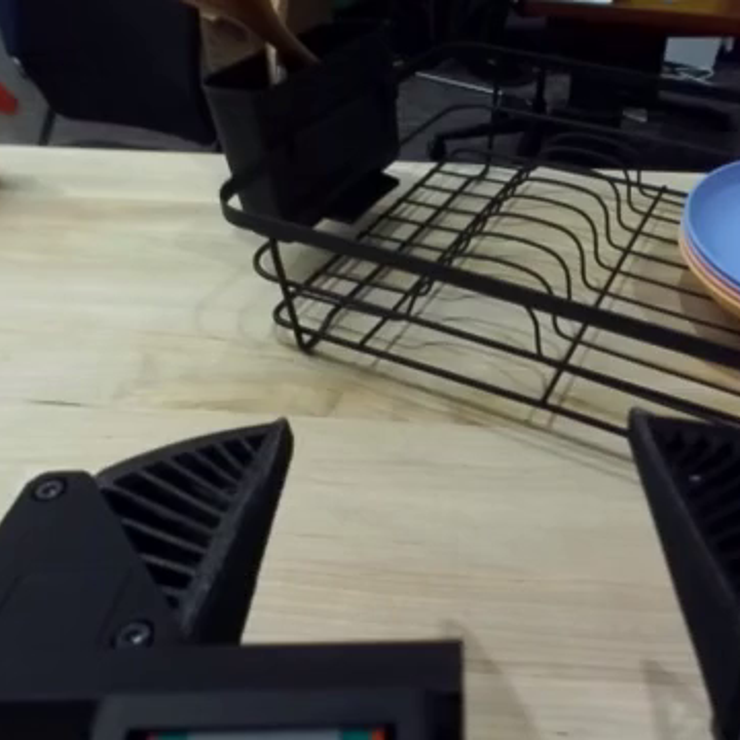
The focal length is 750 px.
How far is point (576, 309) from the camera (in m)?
0.328
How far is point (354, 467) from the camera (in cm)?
37.9
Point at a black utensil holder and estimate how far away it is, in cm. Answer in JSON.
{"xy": [307, 130], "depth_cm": 46.0}
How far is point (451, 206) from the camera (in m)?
0.580
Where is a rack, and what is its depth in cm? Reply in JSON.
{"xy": [580, 280], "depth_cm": 51.1}
